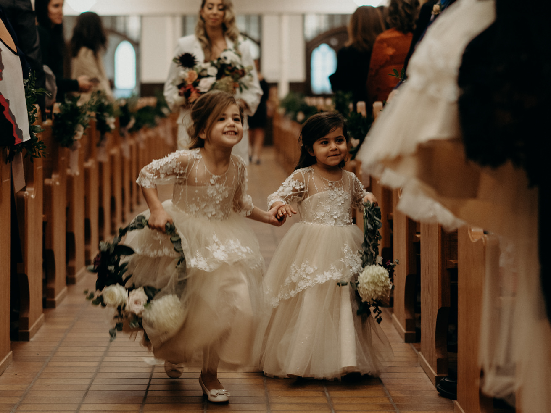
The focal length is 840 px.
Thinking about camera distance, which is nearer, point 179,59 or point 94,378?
point 94,378

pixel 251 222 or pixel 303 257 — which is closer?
pixel 303 257

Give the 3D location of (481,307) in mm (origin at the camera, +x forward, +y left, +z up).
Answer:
(2884, -688, -338)

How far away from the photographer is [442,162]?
2175mm

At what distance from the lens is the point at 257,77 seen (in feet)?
20.8

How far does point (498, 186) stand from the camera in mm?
2207

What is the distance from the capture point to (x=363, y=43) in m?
6.15

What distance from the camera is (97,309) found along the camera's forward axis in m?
5.05

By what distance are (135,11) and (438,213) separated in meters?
19.2

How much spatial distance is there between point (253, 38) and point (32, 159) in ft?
60.7

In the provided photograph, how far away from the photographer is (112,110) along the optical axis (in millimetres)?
6735

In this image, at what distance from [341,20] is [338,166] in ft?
62.5

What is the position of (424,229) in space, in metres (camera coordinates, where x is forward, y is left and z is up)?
(3.87, -0.67, -0.10)

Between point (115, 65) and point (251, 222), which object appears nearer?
point (251, 222)

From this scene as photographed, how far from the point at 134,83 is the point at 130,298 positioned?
2011 centimetres

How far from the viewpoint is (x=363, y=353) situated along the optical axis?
384 cm

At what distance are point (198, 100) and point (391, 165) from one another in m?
1.60

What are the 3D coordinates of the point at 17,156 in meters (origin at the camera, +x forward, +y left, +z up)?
(3.98, 1.24, 0.24)

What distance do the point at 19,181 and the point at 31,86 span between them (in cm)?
47

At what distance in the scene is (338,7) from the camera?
20.3 metres

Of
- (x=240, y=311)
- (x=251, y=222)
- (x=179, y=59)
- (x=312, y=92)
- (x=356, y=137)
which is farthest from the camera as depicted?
(x=312, y=92)

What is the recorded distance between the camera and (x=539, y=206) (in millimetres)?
2113

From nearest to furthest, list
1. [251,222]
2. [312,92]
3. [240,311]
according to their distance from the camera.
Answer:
[240,311] → [251,222] → [312,92]
